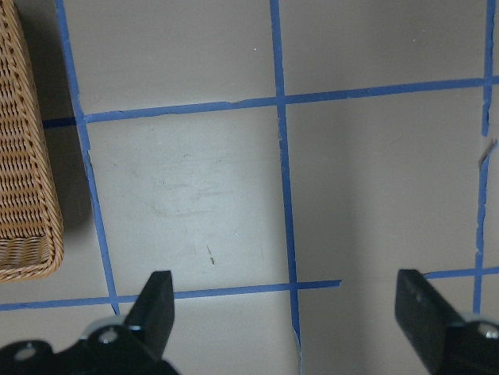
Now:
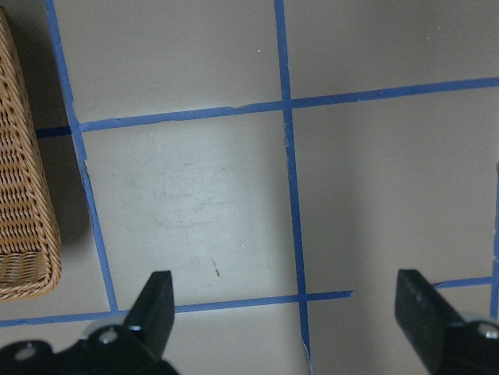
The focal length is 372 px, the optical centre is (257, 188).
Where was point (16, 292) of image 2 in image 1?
[19, 273]
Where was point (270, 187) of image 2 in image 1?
[264, 179]
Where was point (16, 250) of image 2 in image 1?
[20, 235]
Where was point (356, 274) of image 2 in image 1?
[345, 264]
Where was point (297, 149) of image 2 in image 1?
[290, 143]
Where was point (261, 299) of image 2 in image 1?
[254, 287]
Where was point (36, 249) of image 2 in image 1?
[40, 235]
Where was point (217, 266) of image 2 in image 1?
[212, 254]
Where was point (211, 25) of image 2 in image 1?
[210, 24]
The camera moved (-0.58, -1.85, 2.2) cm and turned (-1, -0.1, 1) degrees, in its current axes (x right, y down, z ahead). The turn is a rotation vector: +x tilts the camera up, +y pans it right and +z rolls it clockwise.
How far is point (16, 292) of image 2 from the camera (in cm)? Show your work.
Match in image 1: (19, 273)
Lens distortion: small
Without the rotation = (19, 273) rotated by (1, 0.1, -1) degrees = (22, 270)
Shift in y = 270 − 292 = -22 px
Pixels from centre = 270 − 188 = 82 px
Depth = (focal length × move down − pixels from centre × move ahead) ÷ shift = (372 × (-1.85) − 82 × 2.2) ÷ (-22) = (-688.2 − 180.4) ÷ (-22) = -868.6 ÷ (-22) = 39.5 cm
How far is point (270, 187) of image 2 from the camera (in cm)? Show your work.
Match in image 1: (264, 179)
Lens distortion: small
Without the rotation = (264, 179) rotated by (1, 0.1, -1) degrees = (264, 172)
Shift in y = 172 − 187 = -15 px
Pixels from centre = 172 − 188 = -16 px
Depth = (focal length × move down − pixels from centre × move ahead) ÷ shift = (372 × (-1.85) − (-16) × 2.2) ÷ (-15) = (-688.2 − (-35.2)) ÷ (-15) = -653 ÷ (-15) = 43.5 cm
